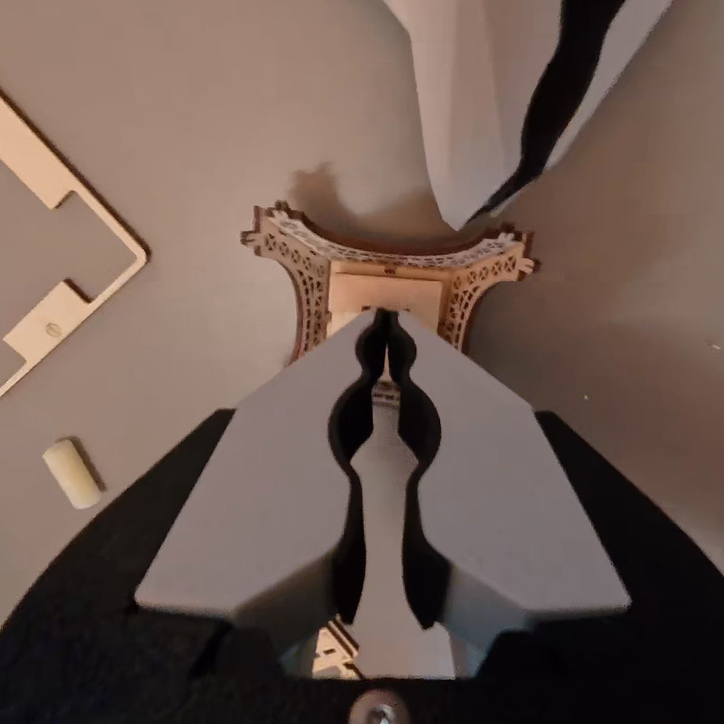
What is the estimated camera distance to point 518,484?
80 mm

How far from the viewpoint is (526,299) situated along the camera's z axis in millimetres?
158

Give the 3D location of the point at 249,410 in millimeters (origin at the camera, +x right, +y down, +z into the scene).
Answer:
(-21, 9, 98)

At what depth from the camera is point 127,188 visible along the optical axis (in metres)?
0.156

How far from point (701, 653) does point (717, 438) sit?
139 millimetres

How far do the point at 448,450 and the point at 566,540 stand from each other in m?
0.024

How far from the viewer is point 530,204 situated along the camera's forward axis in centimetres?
14.6

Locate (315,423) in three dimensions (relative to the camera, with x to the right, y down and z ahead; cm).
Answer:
(-0.8, 1.2, 9.4)

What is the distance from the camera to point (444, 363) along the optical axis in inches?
4.31

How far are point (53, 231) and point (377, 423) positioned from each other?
0.119 metres

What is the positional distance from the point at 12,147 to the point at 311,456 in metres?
0.135

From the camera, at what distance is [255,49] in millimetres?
138

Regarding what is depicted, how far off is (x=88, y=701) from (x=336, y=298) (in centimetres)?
11.4

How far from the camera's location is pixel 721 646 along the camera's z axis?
58 millimetres

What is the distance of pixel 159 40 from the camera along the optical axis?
14.0 centimetres

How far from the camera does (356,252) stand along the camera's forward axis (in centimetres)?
14.7

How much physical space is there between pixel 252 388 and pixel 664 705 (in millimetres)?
147

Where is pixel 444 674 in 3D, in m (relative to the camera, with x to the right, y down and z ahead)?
(0.038, 0.143, 0.231)
